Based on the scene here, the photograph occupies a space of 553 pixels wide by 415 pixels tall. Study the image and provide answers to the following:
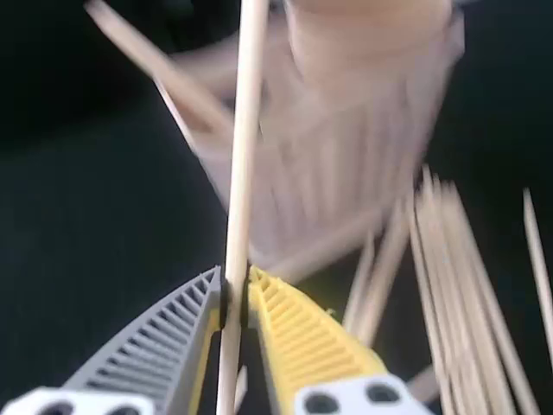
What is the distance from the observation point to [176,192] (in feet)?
1.17

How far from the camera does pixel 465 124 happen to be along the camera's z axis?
32.8cm

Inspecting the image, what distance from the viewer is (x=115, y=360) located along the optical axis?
8.3cm

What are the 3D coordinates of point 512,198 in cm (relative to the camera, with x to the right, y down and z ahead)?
(17.8, -0.3, 28.5)

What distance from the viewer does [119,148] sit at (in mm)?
401

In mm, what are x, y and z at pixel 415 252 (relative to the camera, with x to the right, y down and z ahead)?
(106, 36, 282)

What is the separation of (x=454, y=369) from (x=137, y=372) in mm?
225

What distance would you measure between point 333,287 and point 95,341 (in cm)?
18.5

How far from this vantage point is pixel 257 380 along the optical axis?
26.0cm

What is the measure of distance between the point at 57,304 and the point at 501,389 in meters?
0.33

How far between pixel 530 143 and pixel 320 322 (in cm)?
29.4

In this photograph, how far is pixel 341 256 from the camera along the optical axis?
0.29 metres

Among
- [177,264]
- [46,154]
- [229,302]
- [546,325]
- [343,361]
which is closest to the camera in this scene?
[343,361]

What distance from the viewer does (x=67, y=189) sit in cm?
38.7

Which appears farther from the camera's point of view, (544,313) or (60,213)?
(60,213)

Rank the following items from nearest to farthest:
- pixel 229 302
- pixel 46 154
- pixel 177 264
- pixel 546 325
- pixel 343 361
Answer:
pixel 343 361
pixel 229 302
pixel 546 325
pixel 177 264
pixel 46 154

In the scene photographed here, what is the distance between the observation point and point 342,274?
0.29 meters

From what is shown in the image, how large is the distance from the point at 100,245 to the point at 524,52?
0.42 metres

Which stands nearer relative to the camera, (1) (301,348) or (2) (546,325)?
(1) (301,348)

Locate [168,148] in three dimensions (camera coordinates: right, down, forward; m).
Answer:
(-0.097, -0.053, 0.387)

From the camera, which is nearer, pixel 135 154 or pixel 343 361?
pixel 343 361

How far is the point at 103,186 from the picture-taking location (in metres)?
0.38
